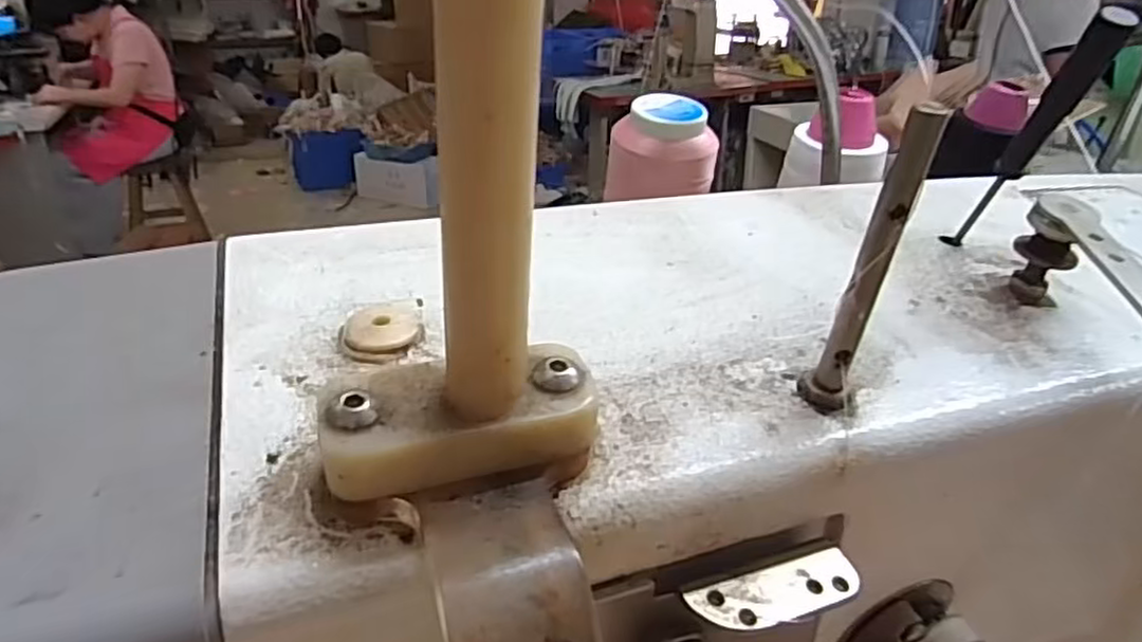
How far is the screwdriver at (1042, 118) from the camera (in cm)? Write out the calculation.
Edges: (1127, 8), (958, 246)
True span across the view ≈ 8.1 cm
Apparent span = √((1127 − 958)² + (246 − 8)²) = 292 px
Focal length ≈ 730 px
Depth = focal length × true span / apparent span = 730 × 8.1 / 292 = 20.2 cm
